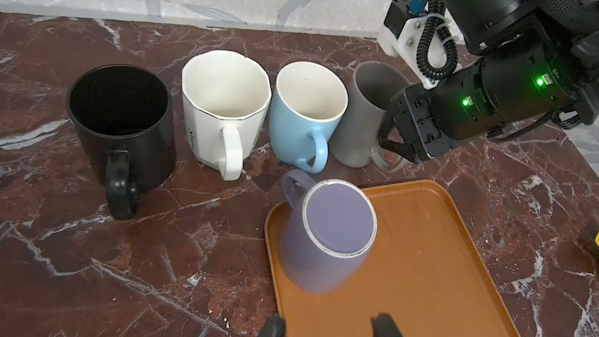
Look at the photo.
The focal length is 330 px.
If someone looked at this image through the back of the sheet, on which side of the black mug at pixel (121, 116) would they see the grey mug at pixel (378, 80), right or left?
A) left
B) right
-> A)
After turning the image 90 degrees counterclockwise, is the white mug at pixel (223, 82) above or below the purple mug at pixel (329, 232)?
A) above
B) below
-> B)
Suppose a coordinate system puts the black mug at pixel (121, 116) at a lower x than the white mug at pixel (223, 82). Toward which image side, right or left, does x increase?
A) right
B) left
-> A)
